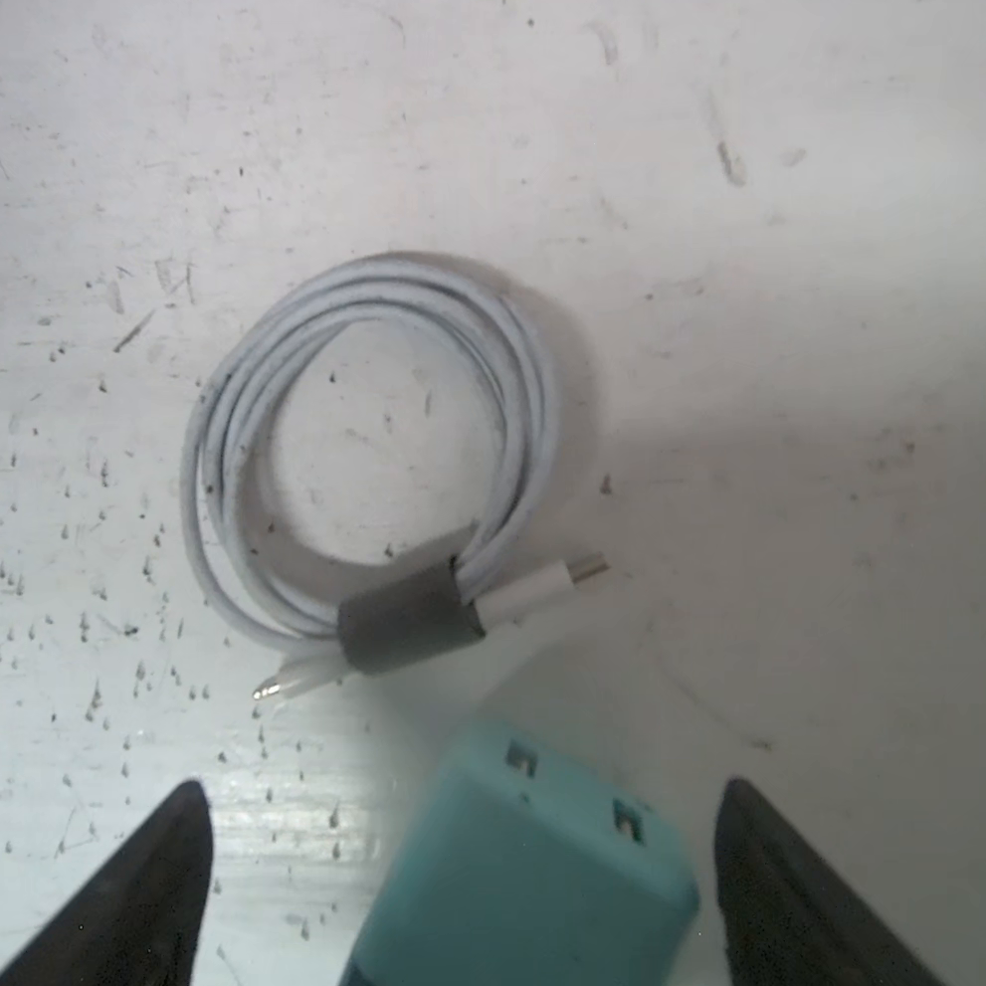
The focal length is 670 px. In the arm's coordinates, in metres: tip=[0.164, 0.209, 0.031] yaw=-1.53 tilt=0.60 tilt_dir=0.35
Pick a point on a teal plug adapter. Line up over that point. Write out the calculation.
Teal plug adapter: pixel (517, 899)
Going straight down, the gripper lands at: (467, 815)
Offset right in the picture ≈ 0.008 m
Offset up in the picture ≈ -0.009 m
Picture right, in the arm's axes = (cos(yaw), sin(yaw)) = (cos(-1.53), sin(-1.53)) = (0.041, -0.999)
Picture up, in the arm's axes = (-sin(yaw), cos(yaw)) = (0.999, 0.041)
Move = offset right × picture right + offset up × picture up = 0.008 × (0.041, -0.999) + (-0.009) × (0.999, 0.041) = (-0.009, -0.008) m
Target = tip + move = (0.164, 0.209) + (-0.009, -0.008) = (0.155, 0.201) m
Distance to move = √((-0.009)² + (-0.008)²) = 0.012 m
Already lined up (within 0.02 m)? 0.012 < 0.02, so yes
